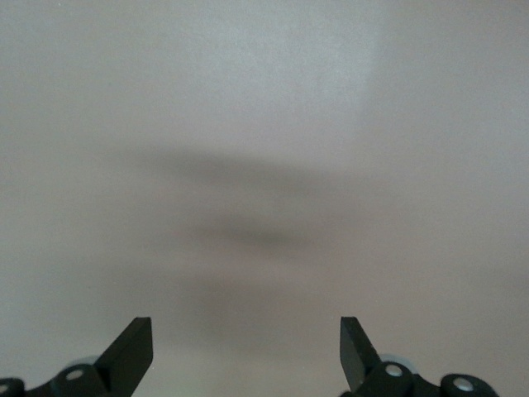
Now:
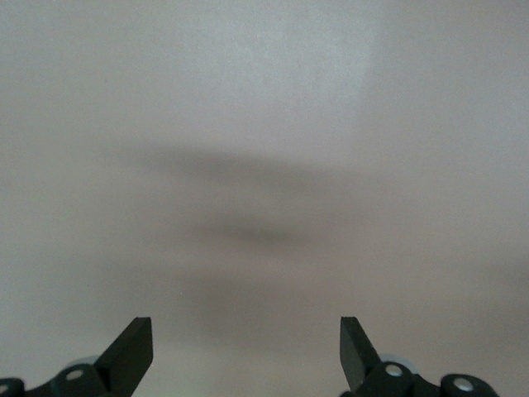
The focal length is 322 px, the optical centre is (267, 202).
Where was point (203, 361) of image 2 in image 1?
[204, 364]
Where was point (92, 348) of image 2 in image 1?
[92, 349]
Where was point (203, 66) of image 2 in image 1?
[206, 70]
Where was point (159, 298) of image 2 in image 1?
[160, 300]
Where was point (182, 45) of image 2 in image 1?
[185, 49]
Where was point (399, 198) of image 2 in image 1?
[400, 202]
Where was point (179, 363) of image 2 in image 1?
[180, 366]
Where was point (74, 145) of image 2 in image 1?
[77, 147]
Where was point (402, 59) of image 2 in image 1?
[403, 64]
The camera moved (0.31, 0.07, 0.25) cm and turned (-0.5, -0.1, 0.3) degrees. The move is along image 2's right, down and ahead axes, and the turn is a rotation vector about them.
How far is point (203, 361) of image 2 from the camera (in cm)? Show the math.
Match in image 1: (204, 364)
Lens distortion: small
Without the rotation = (204, 364) rotated by (0.5, 0.1, -0.3) degrees = (206, 361)
Disparity in x = 206 - 203 = 3 px, too small to triangulate
Estimated depth ≈ 52.5 cm
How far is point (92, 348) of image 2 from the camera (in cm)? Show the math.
Match in image 1: (92, 349)
Lens distortion: small
Without the rotation = (92, 349) rotated by (0.5, 0.1, -0.3) degrees = (94, 346)
Disparity in x = 94 - 92 = 2 px, too small to triangulate
Estimated depth ≈ 51.6 cm
